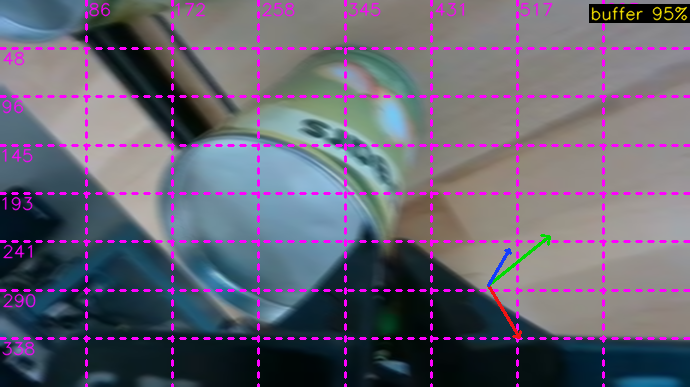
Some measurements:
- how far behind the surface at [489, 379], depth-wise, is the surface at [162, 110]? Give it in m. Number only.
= 0.206
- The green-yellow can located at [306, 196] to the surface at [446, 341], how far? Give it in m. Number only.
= 0.063
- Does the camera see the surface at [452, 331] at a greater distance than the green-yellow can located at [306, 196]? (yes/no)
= no
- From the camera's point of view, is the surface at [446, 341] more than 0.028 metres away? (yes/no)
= yes
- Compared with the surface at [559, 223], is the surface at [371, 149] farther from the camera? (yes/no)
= no
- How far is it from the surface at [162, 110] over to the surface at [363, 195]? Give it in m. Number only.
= 0.203
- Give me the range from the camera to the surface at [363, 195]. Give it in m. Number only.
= 0.105
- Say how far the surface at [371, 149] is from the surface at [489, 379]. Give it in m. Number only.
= 0.079
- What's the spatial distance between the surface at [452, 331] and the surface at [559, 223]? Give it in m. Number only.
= 0.219
